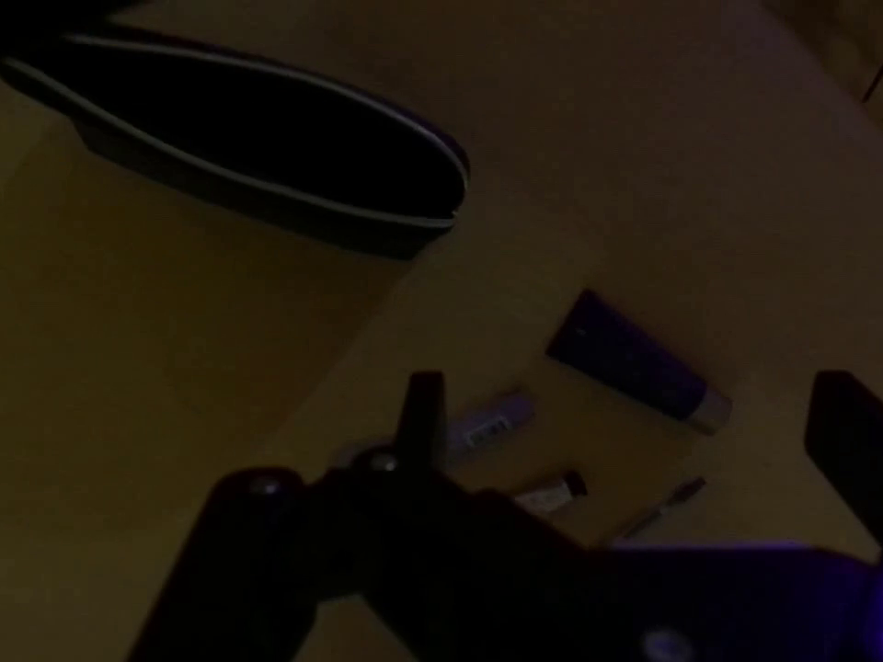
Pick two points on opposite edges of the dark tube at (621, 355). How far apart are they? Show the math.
True size ≈ 12.3 cm
Opposite edges: (564, 320), (726, 420)
Size in pixels = √((726 − 564)² + (420 − 320)²) = 190 px
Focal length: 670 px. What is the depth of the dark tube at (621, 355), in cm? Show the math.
Depth = focal length × true size ÷ size in pixels = 670 × 12.3 ÷ 190 = 43.4 cm
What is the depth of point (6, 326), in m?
0.372
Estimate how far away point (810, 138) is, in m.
0.410
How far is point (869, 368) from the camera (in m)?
0.453
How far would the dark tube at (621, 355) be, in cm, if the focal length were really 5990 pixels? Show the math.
Depth = focal length × true size ÷ size in pixels = 5990 × 12.3 ÷ 190 = 387.8 cm
